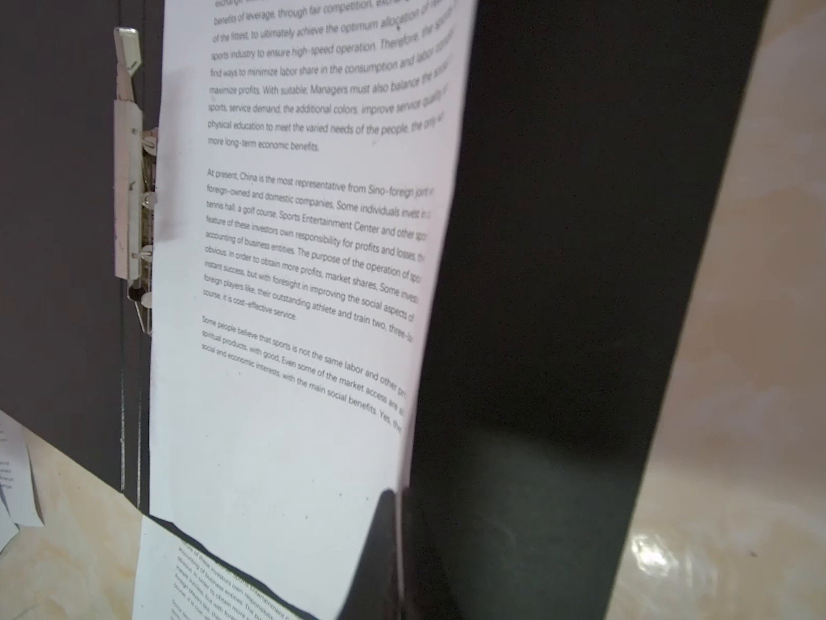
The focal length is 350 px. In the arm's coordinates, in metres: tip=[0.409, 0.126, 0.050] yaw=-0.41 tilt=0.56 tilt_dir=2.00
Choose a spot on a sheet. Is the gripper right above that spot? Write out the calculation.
Sheet: pixel (315, 95)
Where the gripper would land: (434, 448)
Error right in the image ≈ -0.047 m
Error up in the image ≈ 0.121 m
Image right, in the arm's axes = (cos(yaw), sin(yaw)) = (cos(-0.41), sin(-0.41)) = (0.917, -0.399)
Image up, in the arm's axes = (-sin(yaw), cos(yaw)) = (0.399, 0.917)
Move = error right × image right + error up × image up = -0.047 × (0.917, -0.399) + 0.121 × (0.399, 0.917) = (0.005, 0.130) m
Goal = tip + move = (0.409, 0.126) + (0.005, 0.130) = (0.414, 0.256) m
Distance to move = √(0.005² + 0.130²) = 0.130 m
Lined up (within 0.02 m)? 0.130 ≥ 0.02, so no
